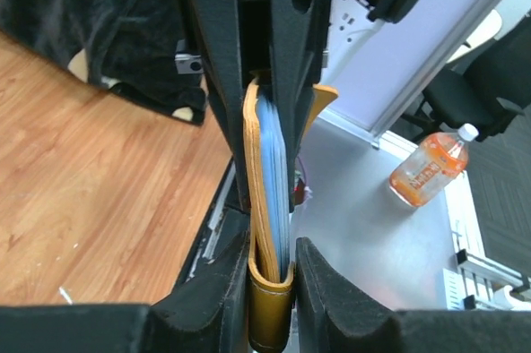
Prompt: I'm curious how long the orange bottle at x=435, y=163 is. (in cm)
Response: Roughly 20.0 cm.

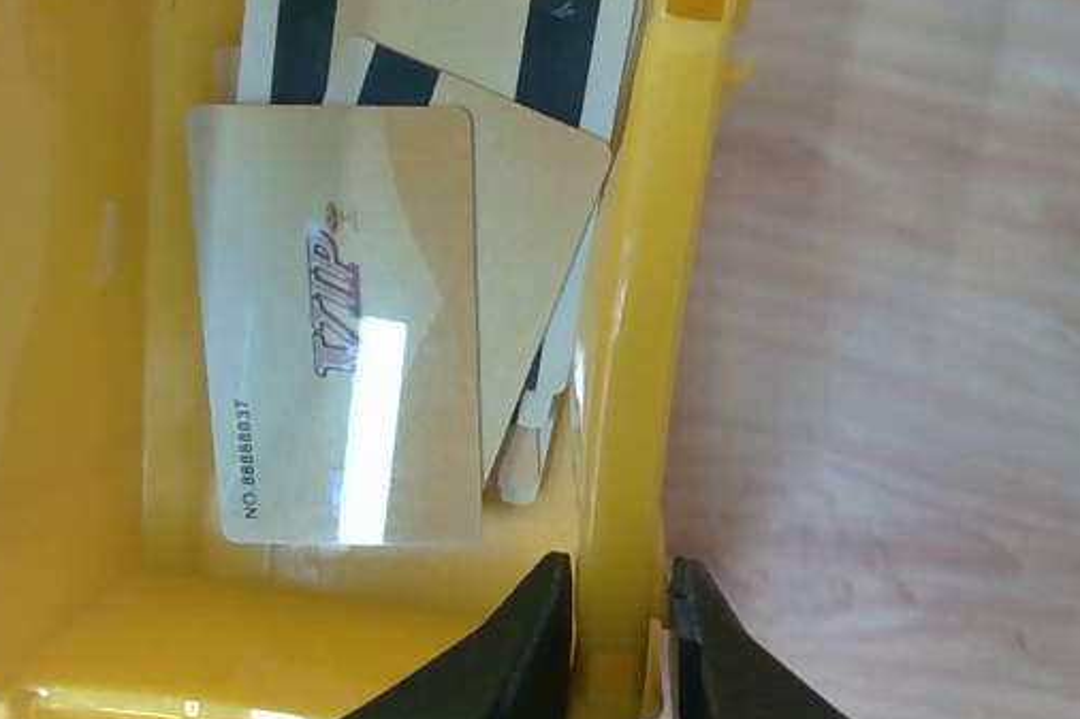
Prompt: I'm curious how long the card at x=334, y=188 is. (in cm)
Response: Roughly 8.5 cm.

